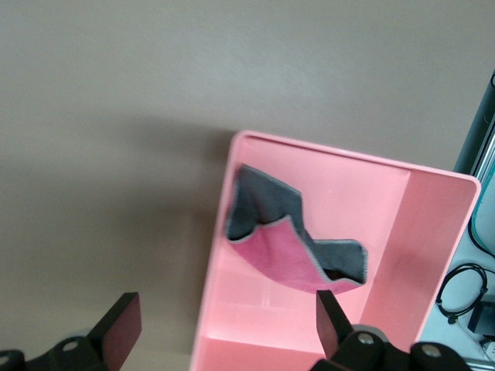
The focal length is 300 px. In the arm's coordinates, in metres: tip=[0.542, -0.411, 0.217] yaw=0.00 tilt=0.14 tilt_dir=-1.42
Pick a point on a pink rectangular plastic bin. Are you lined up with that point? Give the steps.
Pink rectangular plastic bin: at (406, 210)
Where the gripper would land: (235, 191)
Error right in the image ≈ 0.221 m
Error up in the image ≈ -0.030 m
Image right, in the arm's axes = (cos(yaw), sin(yaw)) = (cos(0.00), sin(0.00)) = (1.000, 0.000)
Image up, in the arm's axes = (-sin(yaw), cos(yaw)) = (0.000, 1.000)
Move = error right * image right + error up * image up = 0.221 * (1.000, 0.000) + (-0.030) * (0.000, 1.000) = (0.221, -0.030) m
Goal = tip + move = (0.542, -0.411) + (0.221, -0.030) = (0.763, -0.441) m
Length of the move = sqrt(0.221^2 + (-0.030)^2) = 0.223 m
Lined up (within 0.02 m)? 0.223 >= 0.02, so no
